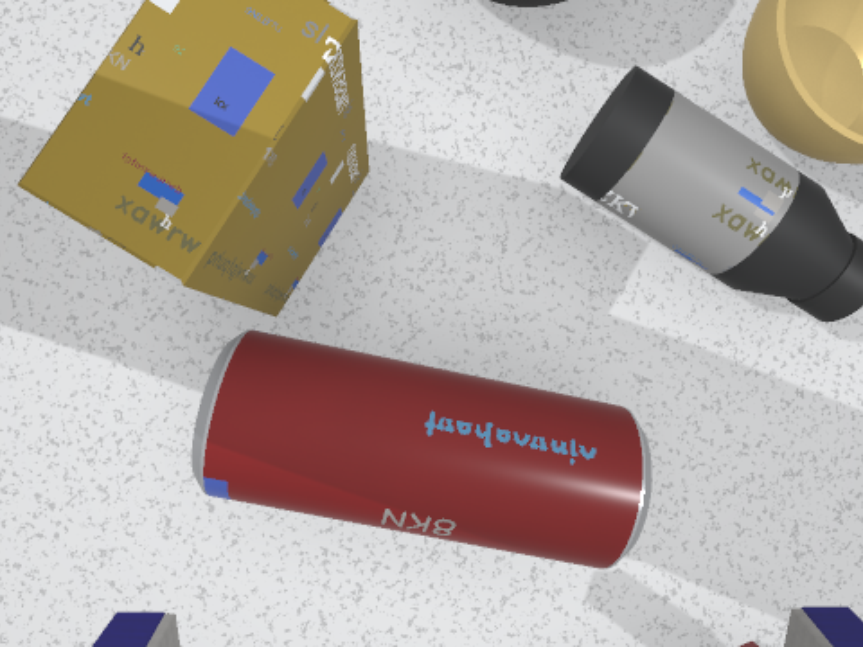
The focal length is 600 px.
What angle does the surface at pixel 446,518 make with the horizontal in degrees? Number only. 37
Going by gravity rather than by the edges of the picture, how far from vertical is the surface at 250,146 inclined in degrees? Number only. 90
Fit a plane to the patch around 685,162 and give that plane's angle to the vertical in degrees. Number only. 74
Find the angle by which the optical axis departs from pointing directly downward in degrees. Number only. 5
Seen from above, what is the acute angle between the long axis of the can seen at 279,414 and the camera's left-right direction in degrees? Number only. 12
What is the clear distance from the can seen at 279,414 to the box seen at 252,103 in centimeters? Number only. 0.6
